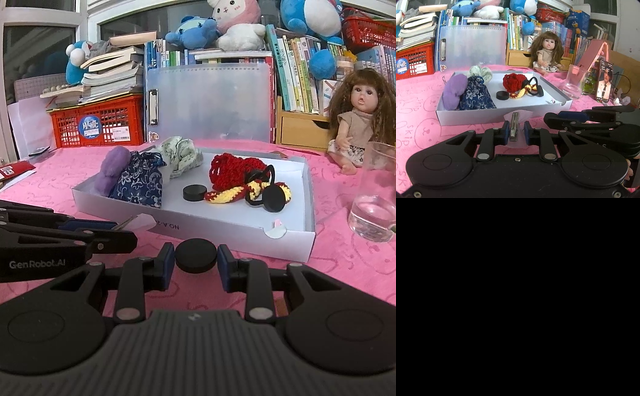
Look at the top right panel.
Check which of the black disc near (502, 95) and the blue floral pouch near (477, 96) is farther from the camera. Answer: the black disc
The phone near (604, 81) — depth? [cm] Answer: about 35.2 centimetres
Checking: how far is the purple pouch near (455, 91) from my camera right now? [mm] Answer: about 195 millimetres
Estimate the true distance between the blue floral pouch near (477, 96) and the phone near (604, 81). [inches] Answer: about 17.7 inches
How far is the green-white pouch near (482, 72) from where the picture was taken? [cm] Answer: about 31.7 centimetres
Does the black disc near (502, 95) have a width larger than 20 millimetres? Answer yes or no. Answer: yes
